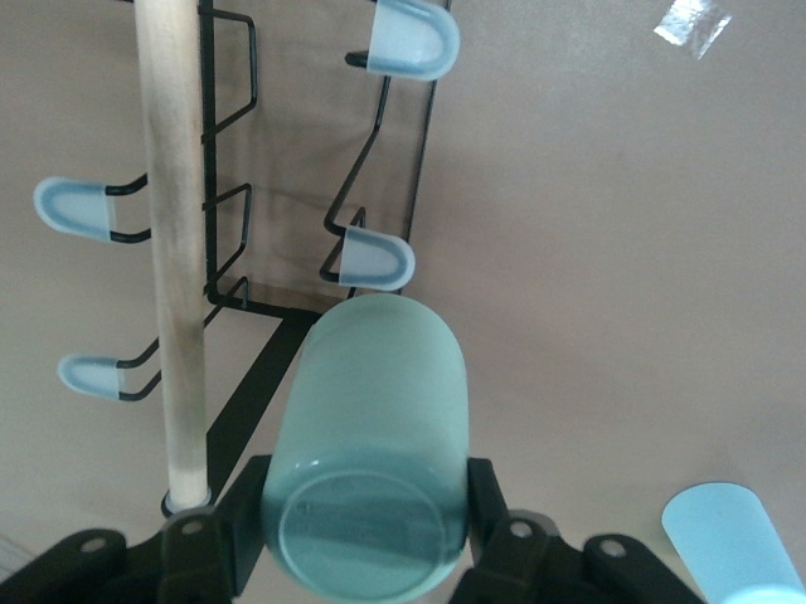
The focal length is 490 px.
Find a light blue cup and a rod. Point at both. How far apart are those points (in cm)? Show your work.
Light blue cup: pixel (724, 535), depth ≈ 35.2 cm
Rod: pixel (171, 252), depth ≈ 13.5 cm
Gap in the image plane ≈ 35.0 cm
Depth gap = 35.2 − 13.5 = 21.7 cm
Straight-line distance = √(gap in the image plane² + depth gap²) = √(35.0² + 21.7²) = 41.2 cm
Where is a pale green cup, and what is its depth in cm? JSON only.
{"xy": [378, 415], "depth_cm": 13.0}
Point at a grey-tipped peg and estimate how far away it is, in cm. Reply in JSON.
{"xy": [374, 259], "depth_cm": 16.1}
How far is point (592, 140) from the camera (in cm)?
27.8
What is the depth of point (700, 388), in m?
0.345
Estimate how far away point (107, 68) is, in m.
0.283
